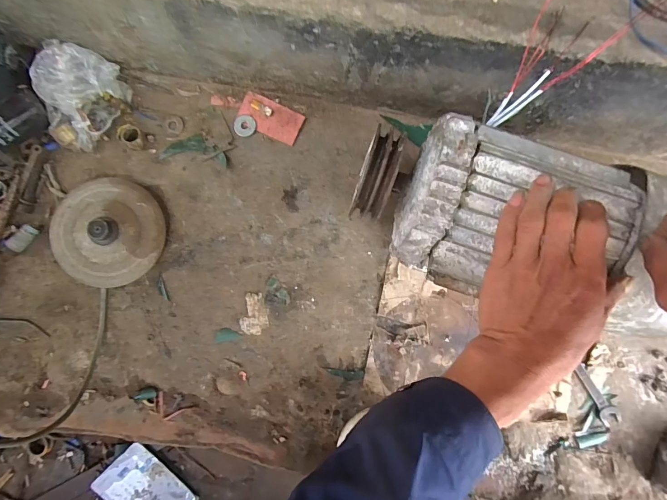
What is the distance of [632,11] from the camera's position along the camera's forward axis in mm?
369

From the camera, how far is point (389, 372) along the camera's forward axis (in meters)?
0.492

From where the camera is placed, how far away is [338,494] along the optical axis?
242 mm

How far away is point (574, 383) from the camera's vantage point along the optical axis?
1.637 feet

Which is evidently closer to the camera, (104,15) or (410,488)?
(410,488)

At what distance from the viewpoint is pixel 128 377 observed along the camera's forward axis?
1.569 ft

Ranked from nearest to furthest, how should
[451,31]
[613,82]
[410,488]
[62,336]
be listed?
[410,488], [451,31], [613,82], [62,336]

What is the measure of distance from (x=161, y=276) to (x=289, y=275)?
0.574 feet

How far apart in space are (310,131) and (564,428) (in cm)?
54.5

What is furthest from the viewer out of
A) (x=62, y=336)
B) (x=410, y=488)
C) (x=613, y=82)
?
(x=62, y=336)

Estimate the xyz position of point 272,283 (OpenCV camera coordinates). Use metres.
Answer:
(-0.086, 0.047, 0.493)

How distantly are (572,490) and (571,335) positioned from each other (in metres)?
0.355

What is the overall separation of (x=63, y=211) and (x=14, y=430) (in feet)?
1.032

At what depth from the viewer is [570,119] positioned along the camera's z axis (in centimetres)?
48.1

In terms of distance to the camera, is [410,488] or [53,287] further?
[53,287]

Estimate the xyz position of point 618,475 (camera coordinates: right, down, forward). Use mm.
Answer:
(387, 308, 495)

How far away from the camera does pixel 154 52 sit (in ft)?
1.482

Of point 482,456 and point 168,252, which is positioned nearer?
point 482,456

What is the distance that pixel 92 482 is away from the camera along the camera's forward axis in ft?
1.954

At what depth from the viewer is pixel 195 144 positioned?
50.0 centimetres

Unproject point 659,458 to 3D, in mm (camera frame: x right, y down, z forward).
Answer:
(439, 283, 493)

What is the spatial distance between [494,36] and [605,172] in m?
0.174

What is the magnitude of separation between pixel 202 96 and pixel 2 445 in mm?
473
